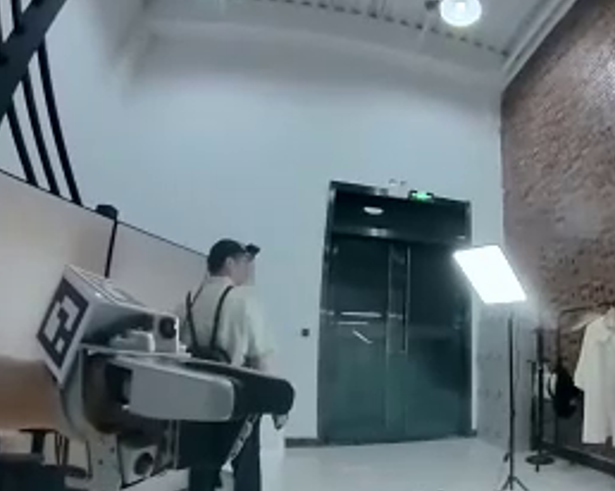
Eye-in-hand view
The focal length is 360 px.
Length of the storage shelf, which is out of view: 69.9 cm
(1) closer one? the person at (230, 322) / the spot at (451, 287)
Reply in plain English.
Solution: Of the spot at (451, 287) and the person at (230, 322), the one nearer the lens is the person at (230, 322).
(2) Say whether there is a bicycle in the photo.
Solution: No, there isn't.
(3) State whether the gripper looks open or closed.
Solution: It looks closed.
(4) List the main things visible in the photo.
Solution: A person in a cap, a gripper with a black-and-white marker, dark double doors, a lit panel lamp on a stand, a brick wall and hanging clothes are in view.
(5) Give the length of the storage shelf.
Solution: 69.9 cm
